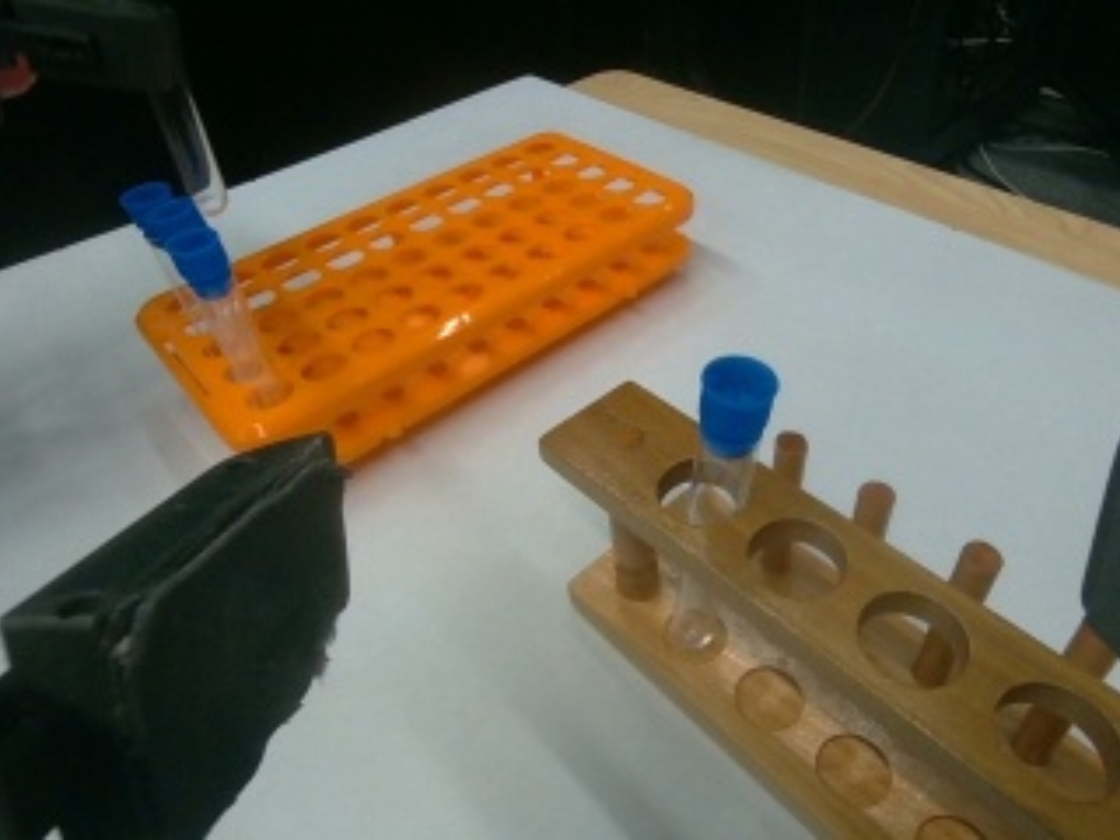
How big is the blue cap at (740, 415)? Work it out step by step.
Actual size ≈ 2.0 cm
Edge pixels: (740, 358), (740, 453)
Apparent size = 453 - 358 = 95 px
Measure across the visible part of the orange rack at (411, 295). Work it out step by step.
Actual size ≈ 24.0 cm
Edge pixels: (196, 404), (683, 190)
Apparent size = √((683 - 196)² + (404 - 190)²) = 532 px
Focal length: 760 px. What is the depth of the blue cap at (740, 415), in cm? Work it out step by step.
Depth = focal length · actual size / apparent size = 760 · 2.0 / 95 = 16.0 cm
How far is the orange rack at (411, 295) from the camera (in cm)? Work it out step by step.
Depth = focal length · actual size / apparent size = 760 · 24.0 / 532 = 34.3 cm
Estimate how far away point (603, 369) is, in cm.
36.2
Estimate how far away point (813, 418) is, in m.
0.33
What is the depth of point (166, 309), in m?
0.34
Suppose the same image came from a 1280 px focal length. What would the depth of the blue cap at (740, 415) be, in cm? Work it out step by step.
Depth = focal length · actual size / apparent size = 1280 · 2.0 / 95 = 26.9 cm
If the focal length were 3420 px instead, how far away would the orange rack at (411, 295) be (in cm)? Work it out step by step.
Depth = focal length · actual size / apparent size = 3420 · 24.0 / 532 = 154.3 cm
